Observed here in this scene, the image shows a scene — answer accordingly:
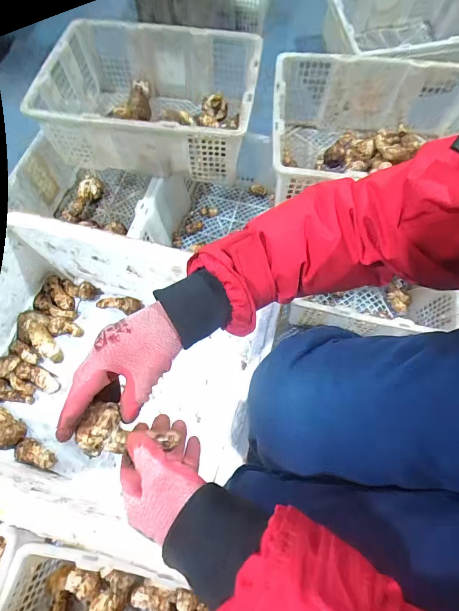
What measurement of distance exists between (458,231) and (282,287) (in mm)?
157

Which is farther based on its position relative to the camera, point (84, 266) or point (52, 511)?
point (84, 266)

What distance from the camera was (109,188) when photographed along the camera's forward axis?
1.025 metres

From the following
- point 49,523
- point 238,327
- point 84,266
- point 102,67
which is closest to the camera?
point 238,327

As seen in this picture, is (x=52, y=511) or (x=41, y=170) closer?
(x=52, y=511)

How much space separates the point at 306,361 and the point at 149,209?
0.614m

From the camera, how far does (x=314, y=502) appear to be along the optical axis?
29.5 cm

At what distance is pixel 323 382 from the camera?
30.8 cm

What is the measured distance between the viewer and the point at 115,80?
36.95 inches

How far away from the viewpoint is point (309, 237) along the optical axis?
0.343 m

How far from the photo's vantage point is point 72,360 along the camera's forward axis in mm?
719

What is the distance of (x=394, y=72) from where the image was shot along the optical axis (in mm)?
735

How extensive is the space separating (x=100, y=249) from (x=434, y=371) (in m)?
0.549

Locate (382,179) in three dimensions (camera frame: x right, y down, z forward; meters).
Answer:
(0.151, -0.125, 0.337)

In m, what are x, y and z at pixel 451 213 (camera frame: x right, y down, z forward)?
(0.172, -0.071, 0.264)

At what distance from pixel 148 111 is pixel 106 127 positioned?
0.193 meters

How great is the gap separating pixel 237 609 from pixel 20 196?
3.092 feet

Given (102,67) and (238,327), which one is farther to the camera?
(102,67)

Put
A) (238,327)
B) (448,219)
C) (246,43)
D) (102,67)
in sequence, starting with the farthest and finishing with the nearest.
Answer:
(102,67) > (246,43) > (238,327) > (448,219)

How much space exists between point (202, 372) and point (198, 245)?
0.374 meters

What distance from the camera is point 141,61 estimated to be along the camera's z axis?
34.87 inches

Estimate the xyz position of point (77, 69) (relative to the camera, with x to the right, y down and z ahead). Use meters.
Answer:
(-0.378, -0.586, 0.848)

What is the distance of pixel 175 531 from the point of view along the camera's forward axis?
0.783 feet
